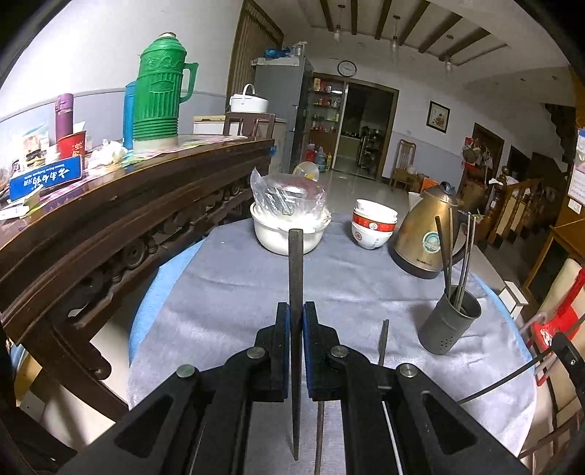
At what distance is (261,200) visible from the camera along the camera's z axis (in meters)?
0.44

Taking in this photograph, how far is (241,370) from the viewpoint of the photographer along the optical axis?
0.230ft

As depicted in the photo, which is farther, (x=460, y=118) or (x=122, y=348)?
(x=460, y=118)

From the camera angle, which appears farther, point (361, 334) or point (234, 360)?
point (361, 334)

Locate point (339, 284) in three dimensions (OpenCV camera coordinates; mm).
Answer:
(95, 66, 435)

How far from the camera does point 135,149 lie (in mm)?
415

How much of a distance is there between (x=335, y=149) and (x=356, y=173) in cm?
67.2

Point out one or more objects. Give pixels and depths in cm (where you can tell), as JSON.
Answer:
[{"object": "gold kettle", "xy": [426, 238], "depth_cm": 44.7}, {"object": "dark wooden sideboard", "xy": [109, 219], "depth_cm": 25.3}, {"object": "white pot", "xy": [283, 235]}, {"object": "green thermos", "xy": [157, 91], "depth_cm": 34.9}, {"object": "flat dark utensil", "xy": [295, 270]}, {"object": "grey metal holder", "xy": [449, 321], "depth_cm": 26.7}]

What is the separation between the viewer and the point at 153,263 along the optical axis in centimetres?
38.1

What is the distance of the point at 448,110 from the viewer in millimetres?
3018

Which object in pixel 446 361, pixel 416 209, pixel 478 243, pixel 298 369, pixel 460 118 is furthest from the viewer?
pixel 460 118

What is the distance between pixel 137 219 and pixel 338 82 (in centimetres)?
473.5

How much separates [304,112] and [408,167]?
2432 millimetres

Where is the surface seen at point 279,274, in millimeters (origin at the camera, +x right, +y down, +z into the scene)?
(-24, 47, 435)

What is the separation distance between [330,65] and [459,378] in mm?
4839

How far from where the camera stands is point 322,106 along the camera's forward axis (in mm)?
3836

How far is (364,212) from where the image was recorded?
1.695ft

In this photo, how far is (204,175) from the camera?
0.48m
